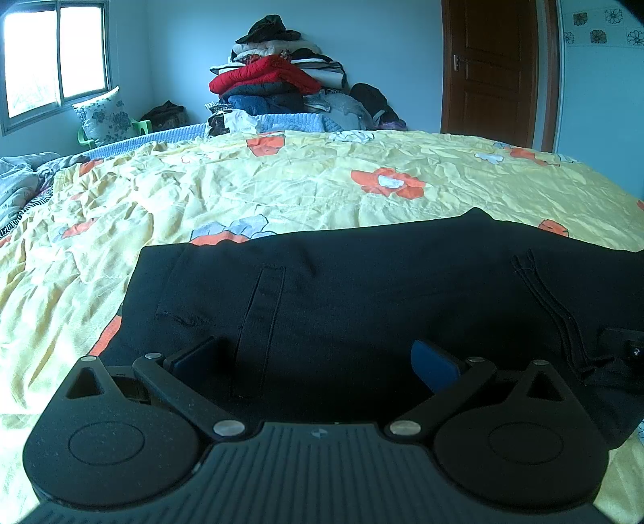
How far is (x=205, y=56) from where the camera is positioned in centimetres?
203.5

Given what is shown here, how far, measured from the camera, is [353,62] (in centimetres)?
200.0

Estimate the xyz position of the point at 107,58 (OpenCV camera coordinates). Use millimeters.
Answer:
(-1804, -1802, 1590)

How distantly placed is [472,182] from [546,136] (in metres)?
1.403

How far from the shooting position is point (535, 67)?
63.69 inches

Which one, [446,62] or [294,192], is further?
[446,62]

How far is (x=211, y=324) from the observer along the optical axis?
0.509ft

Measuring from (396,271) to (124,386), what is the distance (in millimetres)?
160

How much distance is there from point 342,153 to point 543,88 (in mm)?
2568

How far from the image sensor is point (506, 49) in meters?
1.623

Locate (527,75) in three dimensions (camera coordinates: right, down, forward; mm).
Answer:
(1801, -1667, 1700)

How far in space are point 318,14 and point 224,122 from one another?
1.876 m

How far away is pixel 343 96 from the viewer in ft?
6.181

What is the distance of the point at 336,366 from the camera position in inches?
5.44

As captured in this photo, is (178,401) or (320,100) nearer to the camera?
(178,401)

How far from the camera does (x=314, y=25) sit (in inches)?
72.62

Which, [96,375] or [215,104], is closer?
[96,375]

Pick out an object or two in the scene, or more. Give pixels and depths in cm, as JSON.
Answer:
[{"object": "yellow flowered bed sheet", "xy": [282, 181], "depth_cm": 37.8}, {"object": "brown door", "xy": [491, 69], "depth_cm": 177.8}, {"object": "green chair", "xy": [142, 127], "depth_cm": 178.2}]
